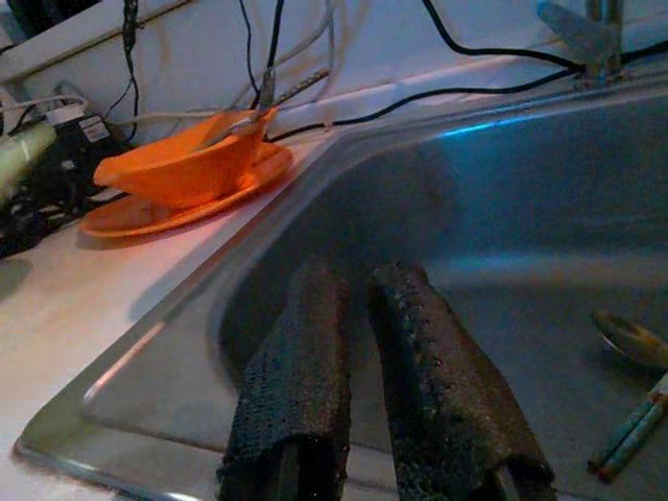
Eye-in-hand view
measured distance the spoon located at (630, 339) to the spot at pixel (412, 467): 346 mm
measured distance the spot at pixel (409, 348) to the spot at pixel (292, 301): 24 mm
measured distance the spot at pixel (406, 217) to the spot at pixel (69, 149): 514 mm
